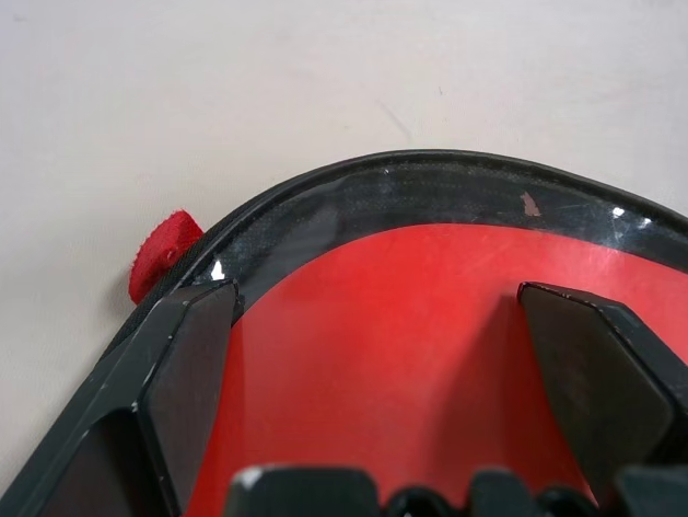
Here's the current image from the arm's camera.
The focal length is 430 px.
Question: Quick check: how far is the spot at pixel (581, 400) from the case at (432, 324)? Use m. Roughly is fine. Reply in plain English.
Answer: The Euclidean distance from the spot at pixel (581, 400) to the case at (432, 324) measures 0.04 m.

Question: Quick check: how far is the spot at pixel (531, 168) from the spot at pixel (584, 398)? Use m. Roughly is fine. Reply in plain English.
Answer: The Euclidean distance from the spot at pixel (531, 168) to the spot at pixel (584, 398) measures 0.08 m.

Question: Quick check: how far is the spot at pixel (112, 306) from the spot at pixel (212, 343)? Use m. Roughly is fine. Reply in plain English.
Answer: The Euclidean distance from the spot at pixel (112, 306) to the spot at pixel (212, 343) measures 0.05 m.

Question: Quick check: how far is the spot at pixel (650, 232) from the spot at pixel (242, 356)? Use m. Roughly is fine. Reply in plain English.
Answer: The Euclidean distance from the spot at pixel (650, 232) to the spot at pixel (242, 356) measures 0.12 m.

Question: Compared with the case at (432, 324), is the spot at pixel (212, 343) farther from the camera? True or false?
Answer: false

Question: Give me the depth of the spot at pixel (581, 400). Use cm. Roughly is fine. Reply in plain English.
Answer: The estimated depth of the spot at pixel (581, 400) from the camera is 8 cm.

